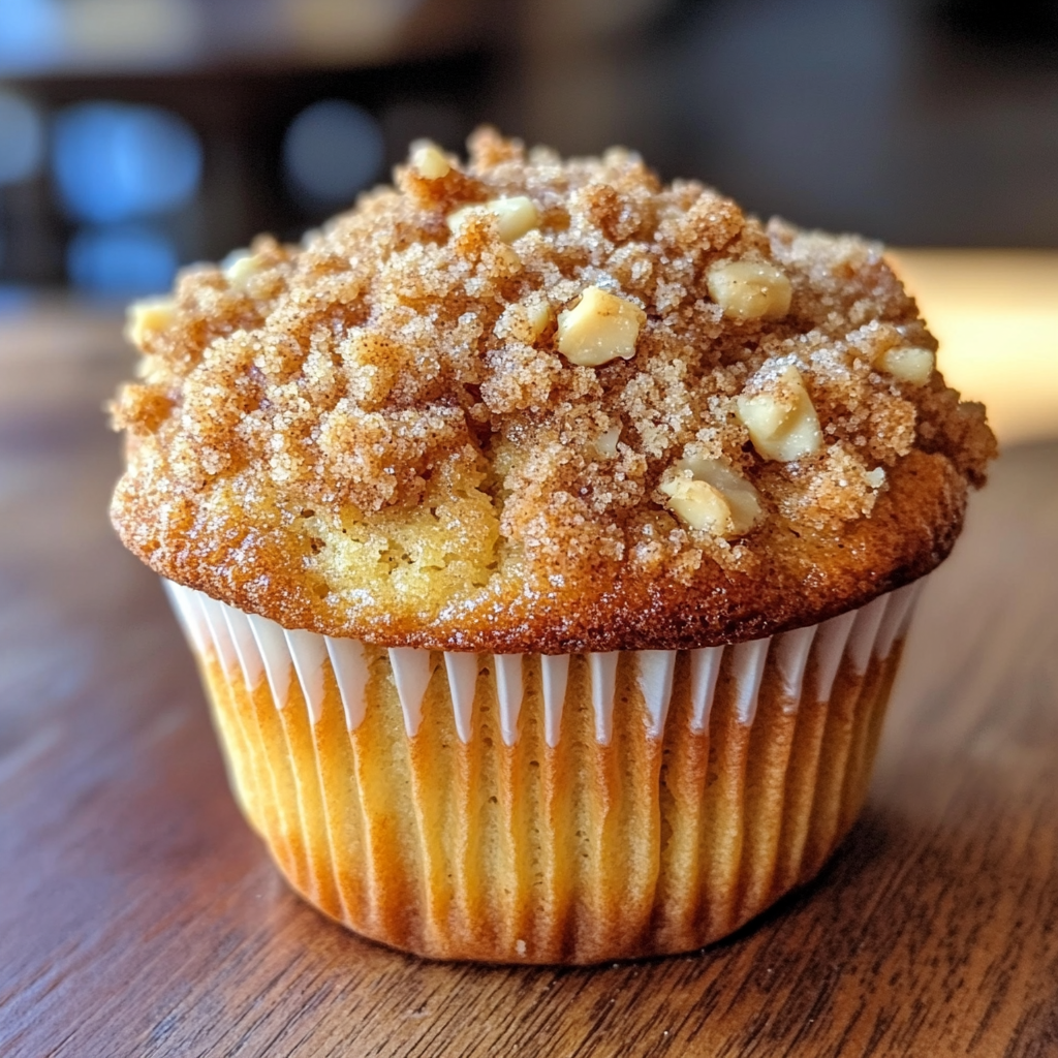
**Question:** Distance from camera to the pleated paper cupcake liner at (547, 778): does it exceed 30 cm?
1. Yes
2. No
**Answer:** 2. No

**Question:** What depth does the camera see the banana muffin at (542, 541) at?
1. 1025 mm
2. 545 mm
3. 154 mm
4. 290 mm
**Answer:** 3. 154 mm

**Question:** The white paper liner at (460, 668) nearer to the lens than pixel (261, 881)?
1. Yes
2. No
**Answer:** 1. Yes

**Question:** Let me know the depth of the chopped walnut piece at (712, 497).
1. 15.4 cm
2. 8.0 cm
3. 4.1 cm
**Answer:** 1. 15.4 cm

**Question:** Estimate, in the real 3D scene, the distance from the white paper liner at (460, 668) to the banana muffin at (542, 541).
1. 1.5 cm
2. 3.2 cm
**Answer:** 1. 1.5 cm

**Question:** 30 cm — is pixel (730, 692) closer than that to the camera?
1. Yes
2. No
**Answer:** 1. Yes

